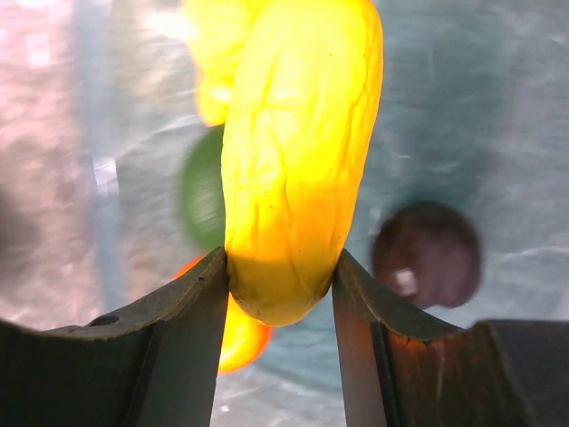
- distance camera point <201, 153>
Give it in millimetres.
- Maybe 202 millimetres.
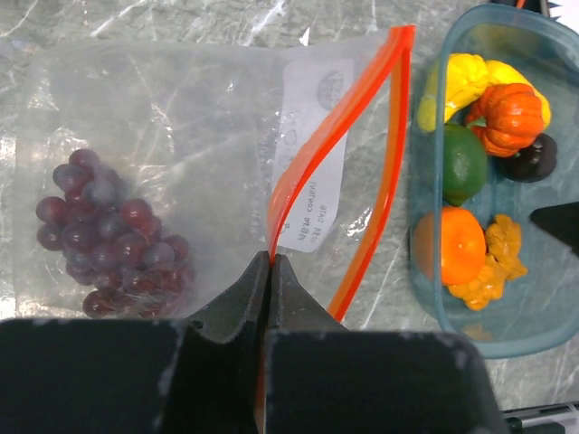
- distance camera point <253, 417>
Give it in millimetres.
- Maybe 75 millimetres.
